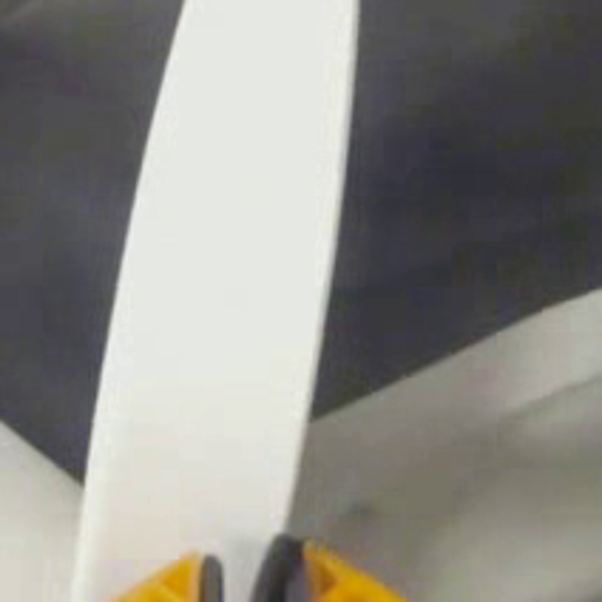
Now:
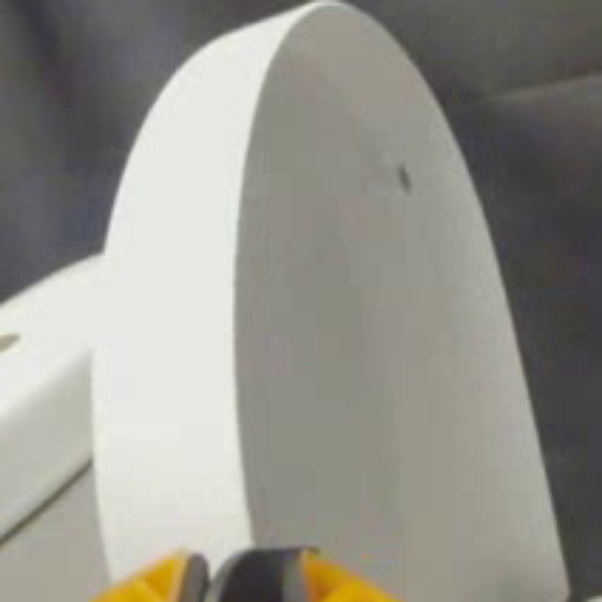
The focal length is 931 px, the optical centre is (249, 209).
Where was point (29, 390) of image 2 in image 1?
out of view
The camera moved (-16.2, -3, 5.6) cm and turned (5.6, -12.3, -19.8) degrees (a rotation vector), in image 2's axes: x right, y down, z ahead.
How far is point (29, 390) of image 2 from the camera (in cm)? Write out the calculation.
Same point in image 1: out of view, so can't triangulate
Depth ≈ 28.8 cm
